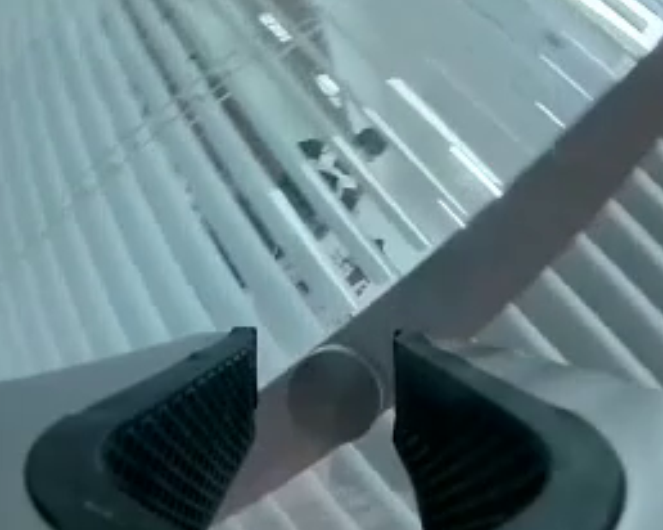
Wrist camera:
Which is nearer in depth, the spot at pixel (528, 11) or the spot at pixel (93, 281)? spot at pixel (528, 11)
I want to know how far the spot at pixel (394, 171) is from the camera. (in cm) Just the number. 16.3
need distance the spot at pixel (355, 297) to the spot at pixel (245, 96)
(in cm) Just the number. 11.6
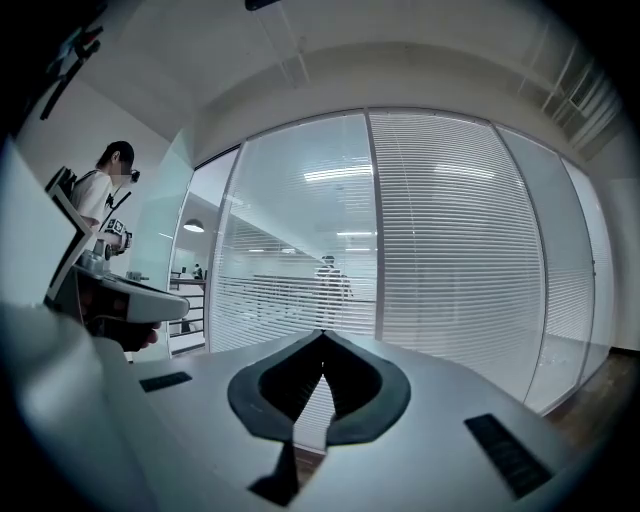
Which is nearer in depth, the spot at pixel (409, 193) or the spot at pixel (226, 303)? spot at pixel (409, 193)
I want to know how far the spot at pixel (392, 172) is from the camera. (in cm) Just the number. 70.5
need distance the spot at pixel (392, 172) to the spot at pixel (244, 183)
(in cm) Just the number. 97.9
